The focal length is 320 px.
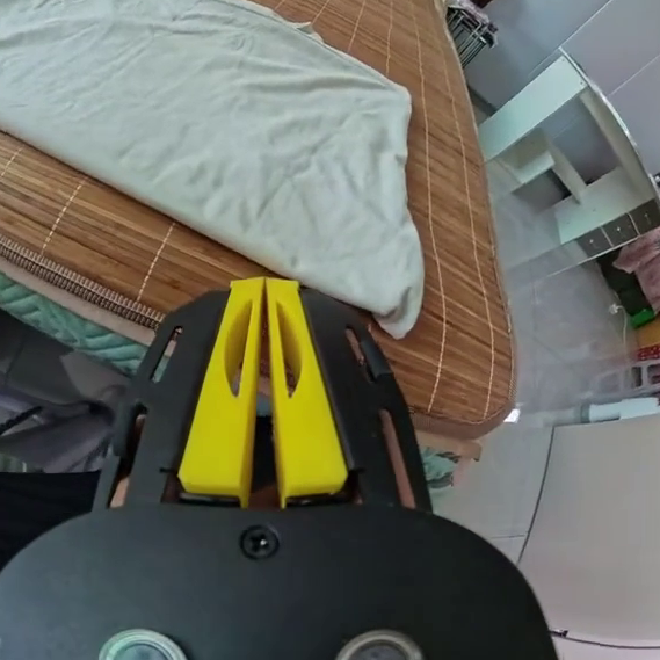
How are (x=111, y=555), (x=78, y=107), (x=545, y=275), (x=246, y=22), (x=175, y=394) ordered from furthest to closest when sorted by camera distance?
1. (x=545, y=275)
2. (x=246, y=22)
3. (x=78, y=107)
4. (x=175, y=394)
5. (x=111, y=555)

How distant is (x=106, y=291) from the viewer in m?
0.14

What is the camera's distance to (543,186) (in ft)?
7.04

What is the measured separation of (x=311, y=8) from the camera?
368 millimetres

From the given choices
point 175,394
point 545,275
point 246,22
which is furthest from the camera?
point 545,275

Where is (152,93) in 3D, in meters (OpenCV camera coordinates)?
(-0.133, -0.187, 0.185)

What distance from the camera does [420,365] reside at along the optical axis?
9.08 inches

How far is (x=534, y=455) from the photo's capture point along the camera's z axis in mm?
1481

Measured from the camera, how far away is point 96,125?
0.486ft

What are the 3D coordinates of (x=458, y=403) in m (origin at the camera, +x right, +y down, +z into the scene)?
(0.102, 0.058, 0.247)

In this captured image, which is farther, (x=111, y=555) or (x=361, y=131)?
(x=361, y=131)

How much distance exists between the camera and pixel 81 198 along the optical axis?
0.14 metres

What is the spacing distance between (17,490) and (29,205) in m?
0.17

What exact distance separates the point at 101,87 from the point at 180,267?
0.578ft

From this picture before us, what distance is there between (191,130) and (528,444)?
184.6cm

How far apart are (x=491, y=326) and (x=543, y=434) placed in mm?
1724

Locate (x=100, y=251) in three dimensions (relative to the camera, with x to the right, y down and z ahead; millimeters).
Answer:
(-122, -41, 140)

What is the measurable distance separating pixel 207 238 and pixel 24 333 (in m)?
0.72

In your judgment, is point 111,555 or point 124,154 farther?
point 124,154

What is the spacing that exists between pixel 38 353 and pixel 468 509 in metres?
1.57

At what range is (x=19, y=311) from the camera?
0.491ft

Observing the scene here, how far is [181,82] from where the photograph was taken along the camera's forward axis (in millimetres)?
204

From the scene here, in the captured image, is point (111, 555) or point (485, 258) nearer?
point (111, 555)
